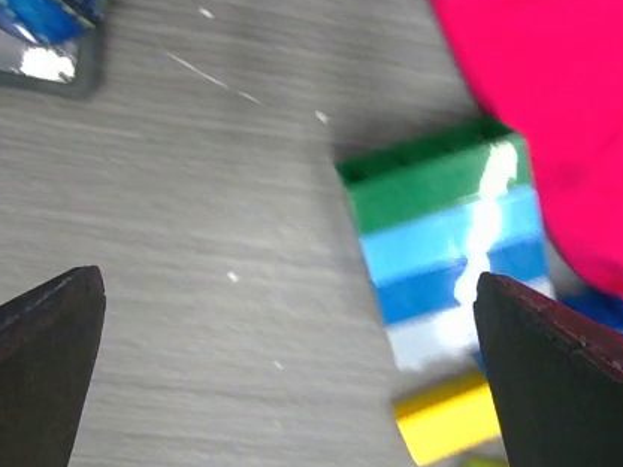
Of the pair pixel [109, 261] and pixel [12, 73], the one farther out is pixel [109, 261].
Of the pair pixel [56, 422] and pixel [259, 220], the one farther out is pixel [259, 220].
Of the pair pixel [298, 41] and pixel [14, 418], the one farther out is pixel [298, 41].
